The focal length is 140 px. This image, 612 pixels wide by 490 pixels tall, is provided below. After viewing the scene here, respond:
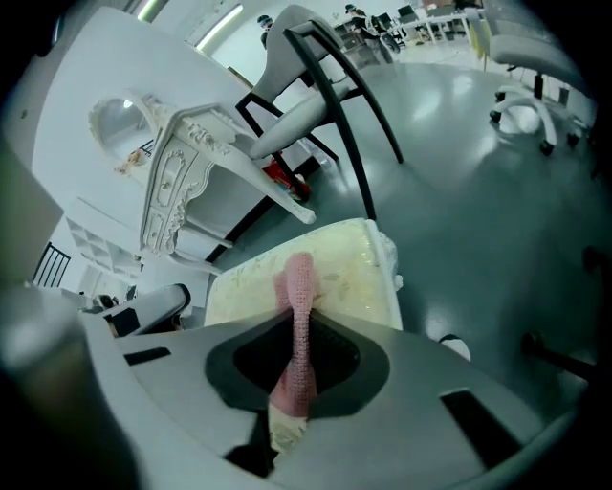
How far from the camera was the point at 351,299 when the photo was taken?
10.1cm

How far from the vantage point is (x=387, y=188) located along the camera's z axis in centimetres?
55.8

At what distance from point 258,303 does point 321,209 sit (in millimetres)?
680

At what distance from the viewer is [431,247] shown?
0.376m

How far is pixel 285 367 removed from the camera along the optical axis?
8.5 centimetres

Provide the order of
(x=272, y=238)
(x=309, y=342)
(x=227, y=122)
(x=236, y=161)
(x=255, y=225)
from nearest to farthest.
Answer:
(x=309, y=342)
(x=236, y=161)
(x=227, y=122)
(x=272, y=238)
(x=255, y=225)

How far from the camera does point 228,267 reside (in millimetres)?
1284

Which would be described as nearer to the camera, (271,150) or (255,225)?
(271,150)

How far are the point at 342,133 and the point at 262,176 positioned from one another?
35.1 centimetres

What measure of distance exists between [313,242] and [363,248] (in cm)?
5.4

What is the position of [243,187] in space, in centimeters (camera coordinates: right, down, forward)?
(-44.6, -39.3, 100.6)

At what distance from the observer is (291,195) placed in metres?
0.889

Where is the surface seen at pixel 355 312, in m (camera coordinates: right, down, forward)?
(0.038, 0.053, 0.095)

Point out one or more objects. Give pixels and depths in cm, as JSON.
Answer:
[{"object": "seat", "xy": [349, 278], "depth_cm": 10.9}, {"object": "cloth", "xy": [296, 287], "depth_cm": 10.2}]

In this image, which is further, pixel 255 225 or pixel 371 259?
pixel 255 225

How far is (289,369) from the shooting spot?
8.5cm

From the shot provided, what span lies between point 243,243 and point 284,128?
1080mm

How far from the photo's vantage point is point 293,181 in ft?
2.592
